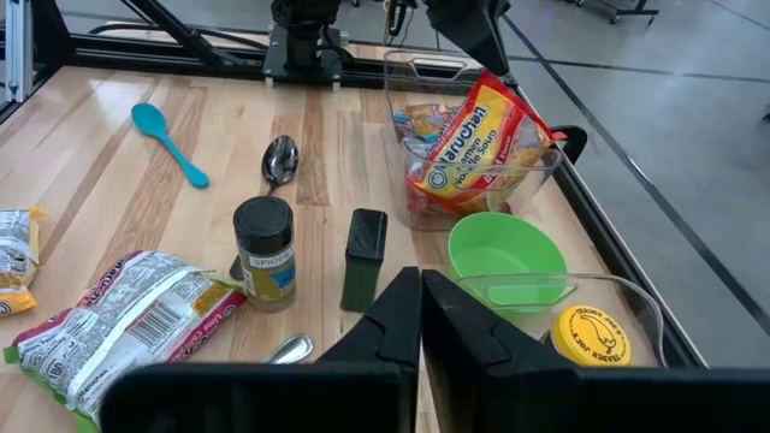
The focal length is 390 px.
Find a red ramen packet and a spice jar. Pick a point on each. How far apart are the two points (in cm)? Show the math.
Red ramen packet: pixel (496, 134), depth ≈ 38.7 cm
Spice jar: pixel (262, 218), depth ≈ 29.2 cm
Offset in the image plane ≈ 21.8 cm
Depth offset = 38.7 - 29.2 = 9.5 cm
Distance = sqrt(offset in the image plane^2 + depth offset^2) = sqrt(21.8^2 + 9.5^2) = 23.8 cm
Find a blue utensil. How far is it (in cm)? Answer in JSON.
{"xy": [148, 116], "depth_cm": 52.7}
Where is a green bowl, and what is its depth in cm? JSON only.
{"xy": [498, 245], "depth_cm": 43.9}
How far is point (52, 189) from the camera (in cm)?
42.0
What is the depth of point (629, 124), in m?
2.679
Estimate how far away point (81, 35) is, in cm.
62.0
